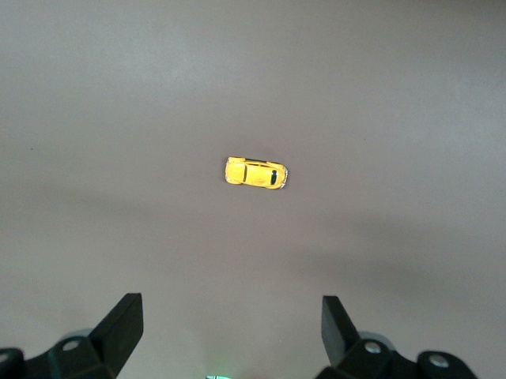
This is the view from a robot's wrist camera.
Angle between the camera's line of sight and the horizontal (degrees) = 77
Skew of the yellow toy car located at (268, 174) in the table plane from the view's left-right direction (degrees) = 6
